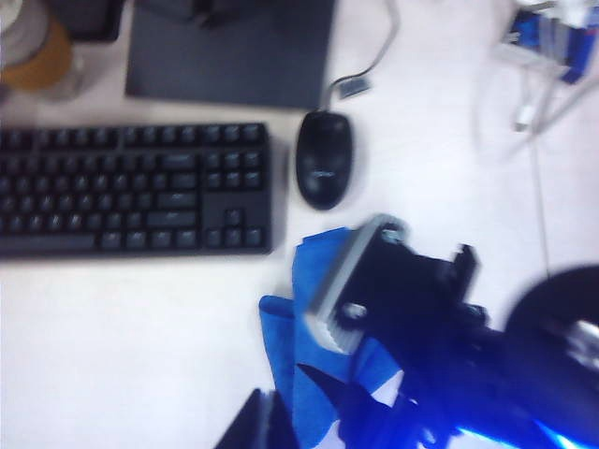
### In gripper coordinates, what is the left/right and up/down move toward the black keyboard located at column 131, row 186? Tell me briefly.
Go 169 millimetres left and 92 millimetres down.

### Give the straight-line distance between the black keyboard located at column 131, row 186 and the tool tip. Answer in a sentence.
Measured at the fingertips, my distance to the black keyboard located at column 131, row 186 is 377 millimetres.

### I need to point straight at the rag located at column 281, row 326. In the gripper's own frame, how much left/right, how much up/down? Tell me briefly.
The gripper should go 18 millimetres left and 201 millimetres down.

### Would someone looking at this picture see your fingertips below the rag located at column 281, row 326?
Yes.

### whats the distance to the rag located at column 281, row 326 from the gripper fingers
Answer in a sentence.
The rag located at column 281, row 326 sits 316 millimetres from the gripper's fingertips.

